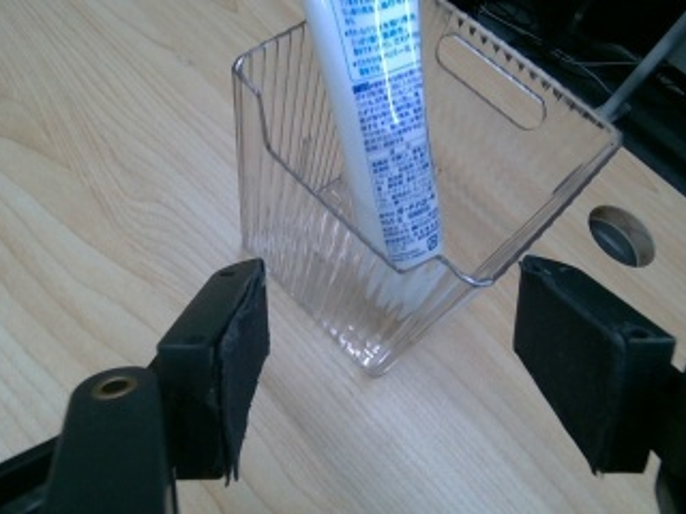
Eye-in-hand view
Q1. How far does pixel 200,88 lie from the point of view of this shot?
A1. Around 292 mm

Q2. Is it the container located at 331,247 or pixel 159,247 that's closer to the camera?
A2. The container located at 331,247

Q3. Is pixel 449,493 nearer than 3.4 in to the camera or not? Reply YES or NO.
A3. NO

